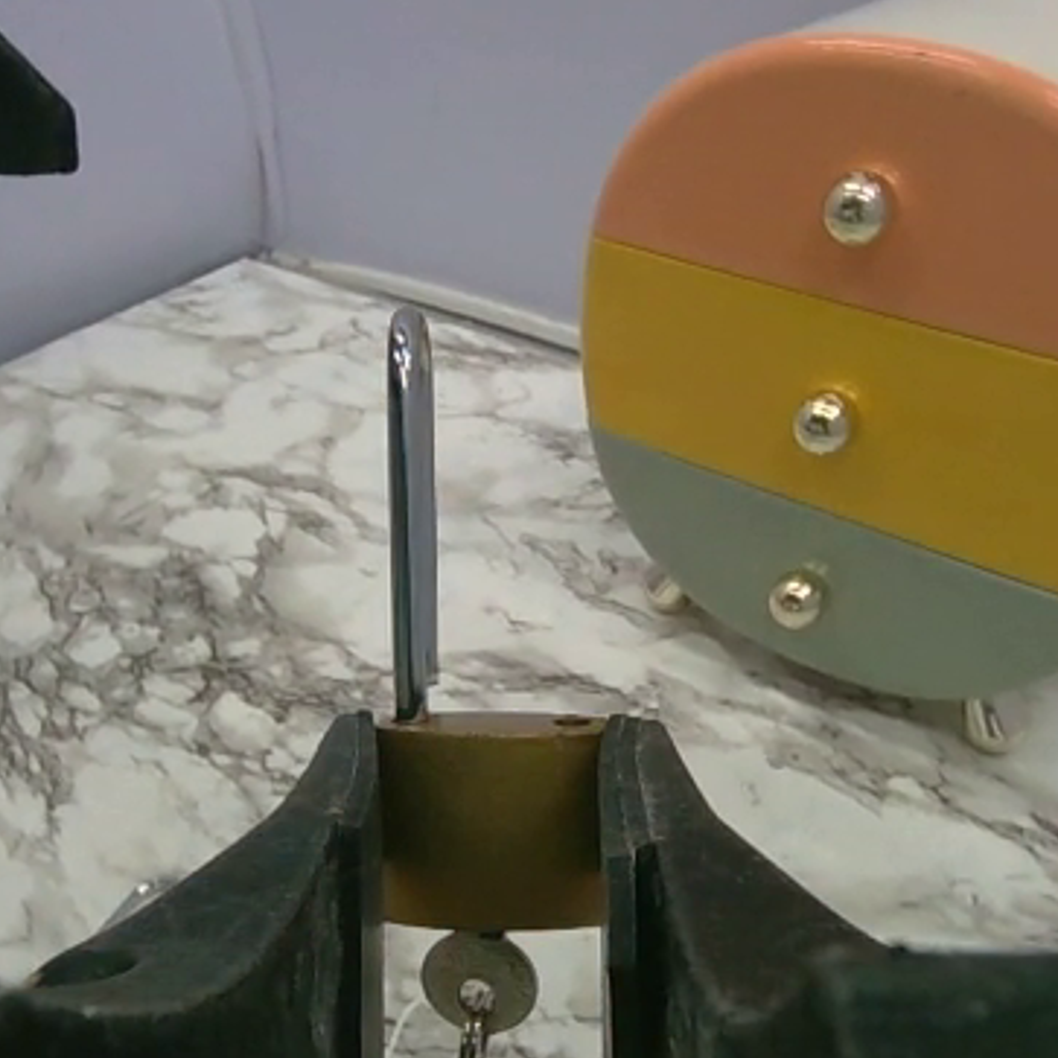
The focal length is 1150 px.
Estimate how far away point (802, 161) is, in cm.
36.0
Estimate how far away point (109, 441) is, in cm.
66.6
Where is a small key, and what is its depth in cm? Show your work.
Pixel: (467, 957)
Opposite edges: (424, 962), (534, 999)
Size in the image = sqrt((534 - 424)^2 + (999 - 962)^2) = 116 px
Real size: about 1.6 cm
Depth = focal length * real size / size in the image = 1150 * 1.6 / 116 = 15.9 cm
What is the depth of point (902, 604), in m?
0.422
